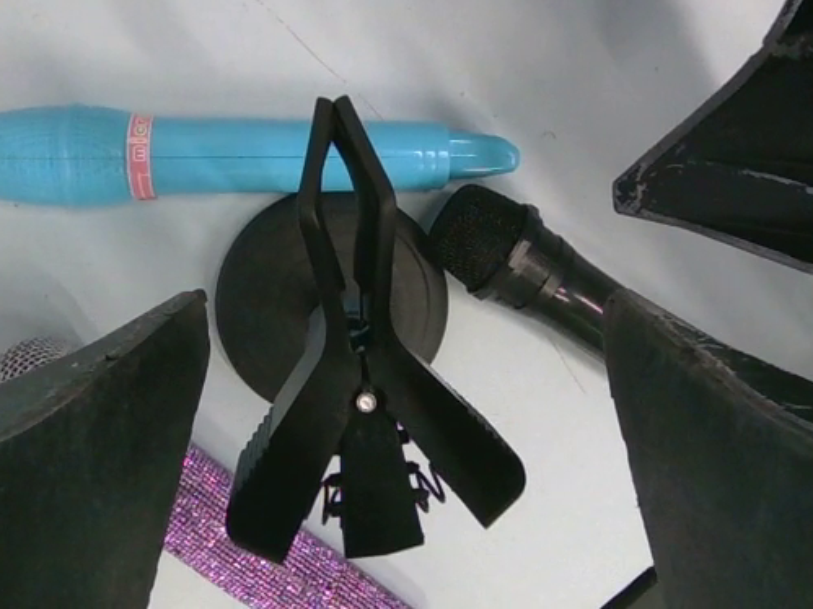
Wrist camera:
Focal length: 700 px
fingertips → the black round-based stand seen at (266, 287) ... 18.3cm
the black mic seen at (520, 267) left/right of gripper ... Right
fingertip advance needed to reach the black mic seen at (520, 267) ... 10.0cm
